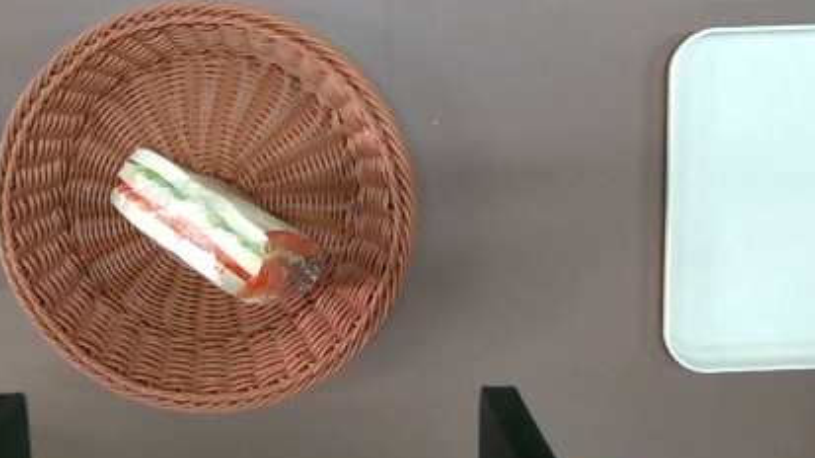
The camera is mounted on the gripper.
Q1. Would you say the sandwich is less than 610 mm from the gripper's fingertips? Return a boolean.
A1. true

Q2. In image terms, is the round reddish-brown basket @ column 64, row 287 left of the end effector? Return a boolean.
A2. true

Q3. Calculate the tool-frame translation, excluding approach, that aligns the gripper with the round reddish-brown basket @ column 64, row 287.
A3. 164 mm to the left, 136 mm down

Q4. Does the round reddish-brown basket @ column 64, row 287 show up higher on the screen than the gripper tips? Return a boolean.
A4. true

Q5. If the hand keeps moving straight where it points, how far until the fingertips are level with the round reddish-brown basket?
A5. 385 mm

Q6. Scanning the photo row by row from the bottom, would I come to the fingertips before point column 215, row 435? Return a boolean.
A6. false

